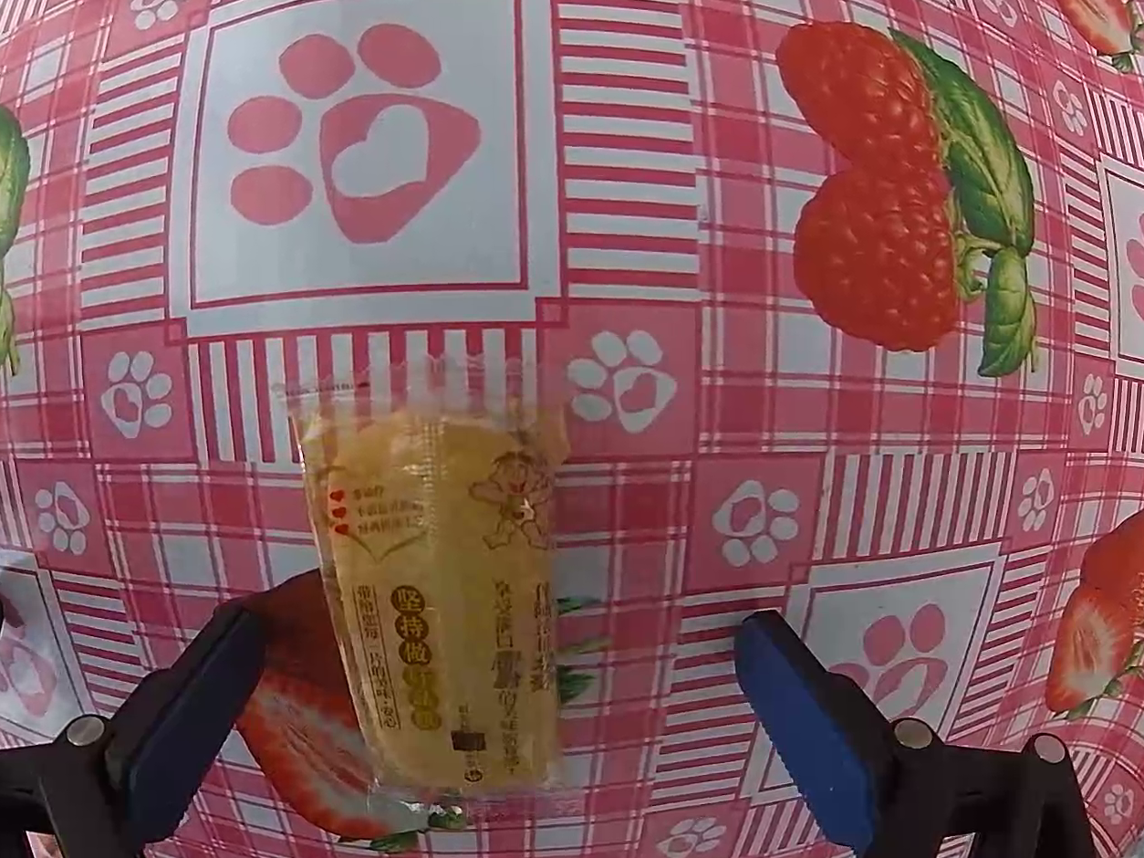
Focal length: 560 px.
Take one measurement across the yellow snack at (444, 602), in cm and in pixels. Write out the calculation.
Real size ~ 4.4 cm
Opposite edges: (330, 602), (552, 602)
Apparent size = 552 - 330 = 222 px
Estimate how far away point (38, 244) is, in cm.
10.1
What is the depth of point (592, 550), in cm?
11.7
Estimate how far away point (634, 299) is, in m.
0.107
